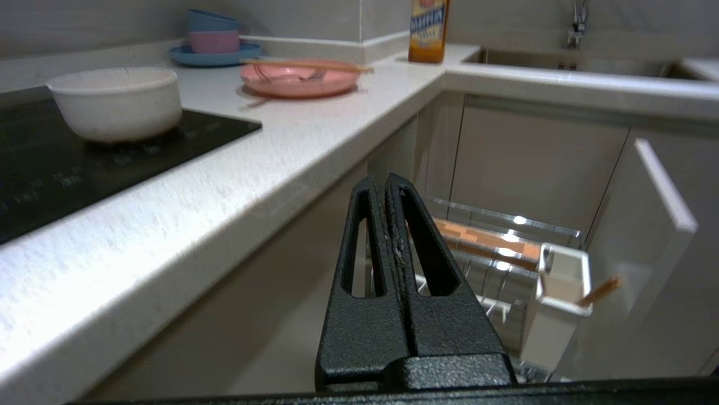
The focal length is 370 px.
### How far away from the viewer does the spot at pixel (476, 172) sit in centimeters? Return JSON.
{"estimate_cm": 85.8}

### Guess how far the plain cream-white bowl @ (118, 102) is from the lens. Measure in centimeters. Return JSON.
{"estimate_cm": 33.5}

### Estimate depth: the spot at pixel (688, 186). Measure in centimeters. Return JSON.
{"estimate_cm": 67.5}

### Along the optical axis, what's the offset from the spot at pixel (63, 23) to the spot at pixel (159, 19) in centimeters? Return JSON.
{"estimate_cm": 15.4}

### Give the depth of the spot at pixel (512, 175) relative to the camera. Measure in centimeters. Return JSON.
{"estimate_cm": 82.0}

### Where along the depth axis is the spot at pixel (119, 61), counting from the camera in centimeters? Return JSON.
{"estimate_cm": 72.3}

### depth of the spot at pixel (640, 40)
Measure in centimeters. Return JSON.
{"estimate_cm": 105.9}

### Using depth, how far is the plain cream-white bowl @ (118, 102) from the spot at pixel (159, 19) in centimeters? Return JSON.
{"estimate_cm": 61.6}

